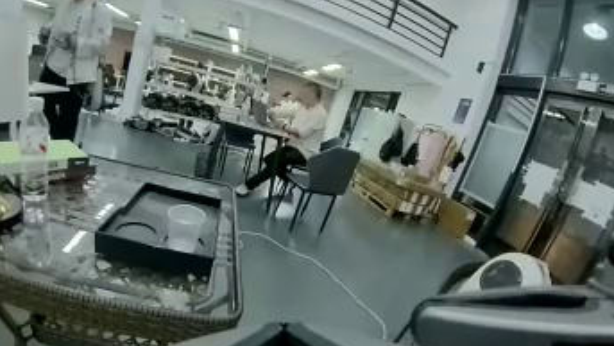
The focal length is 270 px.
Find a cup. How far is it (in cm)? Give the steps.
Position in the image: (185, 219)
Edges: (184, 251), (187, 205)
Size in pixels = √((187 − 184)² + (251 − 205)²) = 46 px
True size ≈ 8.7 cm
Distance = focal length × true size ÷ size in pixels = 270 × 8.7 ÷ 46 = 51.1 cm
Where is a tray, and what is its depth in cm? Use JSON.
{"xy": [133, 235], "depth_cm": 48.2}
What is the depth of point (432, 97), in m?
4.421
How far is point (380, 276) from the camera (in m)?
2.031
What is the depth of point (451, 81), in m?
4.043
